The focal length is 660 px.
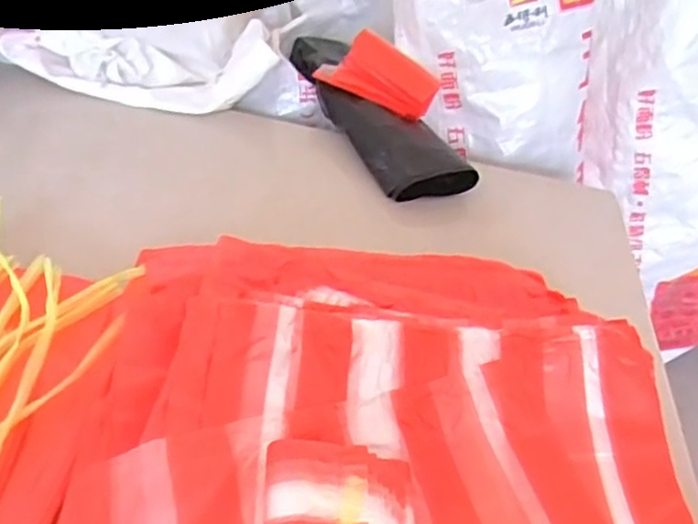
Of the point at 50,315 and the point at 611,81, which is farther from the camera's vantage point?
the point at 611,81

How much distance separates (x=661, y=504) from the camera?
1.420 ft

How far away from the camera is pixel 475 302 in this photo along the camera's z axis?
0.562m

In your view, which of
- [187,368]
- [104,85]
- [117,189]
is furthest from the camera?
[104,85]

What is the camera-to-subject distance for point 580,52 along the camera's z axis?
2.685 feet

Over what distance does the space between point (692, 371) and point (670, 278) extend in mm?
210

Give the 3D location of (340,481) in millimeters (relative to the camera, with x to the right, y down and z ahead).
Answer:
(-5, 124, 374)

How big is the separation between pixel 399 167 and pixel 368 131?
0.064 meters

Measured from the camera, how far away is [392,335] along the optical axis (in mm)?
467

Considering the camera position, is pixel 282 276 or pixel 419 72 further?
pixel 419 72

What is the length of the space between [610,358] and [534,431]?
77 mm

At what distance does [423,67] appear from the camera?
81.4 cm

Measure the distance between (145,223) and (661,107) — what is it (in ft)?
2.243

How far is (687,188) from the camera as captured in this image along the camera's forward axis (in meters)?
0.936

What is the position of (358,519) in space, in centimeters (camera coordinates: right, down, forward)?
(0.5, 14.1, 36.2)

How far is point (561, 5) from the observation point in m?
0.791

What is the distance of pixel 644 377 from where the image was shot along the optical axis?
47.4 centimetres

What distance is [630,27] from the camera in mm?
878

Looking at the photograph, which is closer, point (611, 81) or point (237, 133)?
point (237, 133)

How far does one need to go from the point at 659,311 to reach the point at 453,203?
505 mm

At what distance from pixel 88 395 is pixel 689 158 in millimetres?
826

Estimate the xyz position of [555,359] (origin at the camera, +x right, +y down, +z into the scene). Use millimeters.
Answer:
(147, 69, 472)

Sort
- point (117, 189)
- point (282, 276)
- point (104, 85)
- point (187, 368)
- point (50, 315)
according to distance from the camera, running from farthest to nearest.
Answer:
point (104, 85), point (117, 189), point (282, 276), point (50, 315), point (187, 368)
